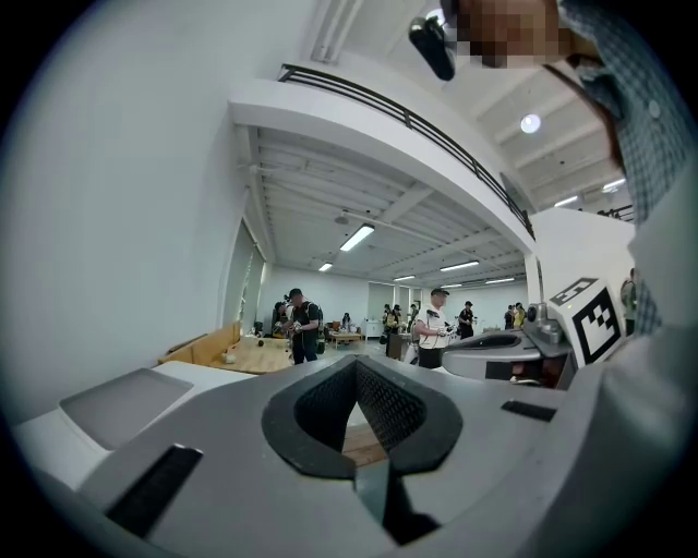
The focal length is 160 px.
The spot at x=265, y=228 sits 277.0 centimeters from the camera.
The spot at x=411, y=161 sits 118.7 centimeters from the camera.
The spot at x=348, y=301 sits 508.8 centimeters from the camera.
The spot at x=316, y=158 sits 149.4 centimeters from the camera.
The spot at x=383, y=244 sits 373.8 centimeters from the camera.
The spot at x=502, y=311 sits 423.9 centimeters from the camera.
